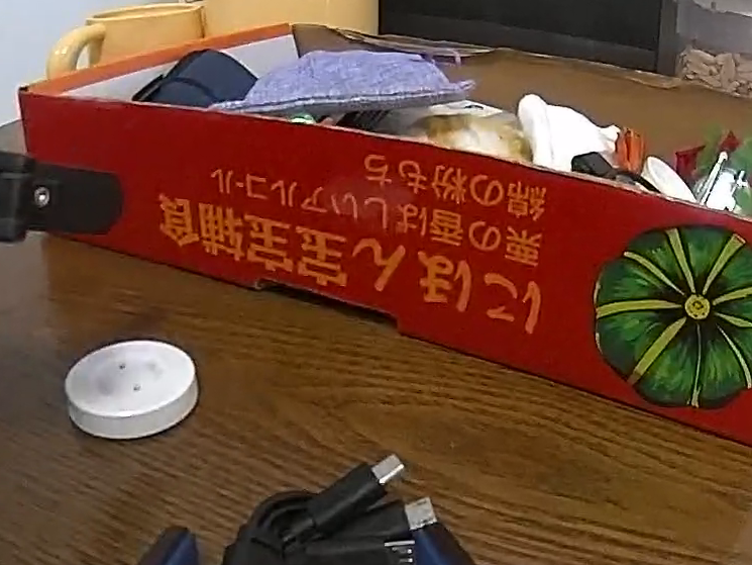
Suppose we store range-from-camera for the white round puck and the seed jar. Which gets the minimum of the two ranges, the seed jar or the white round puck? the white round puck
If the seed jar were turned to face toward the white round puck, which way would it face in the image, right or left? left
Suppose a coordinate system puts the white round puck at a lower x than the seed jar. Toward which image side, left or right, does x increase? right
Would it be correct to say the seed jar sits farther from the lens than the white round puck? yes
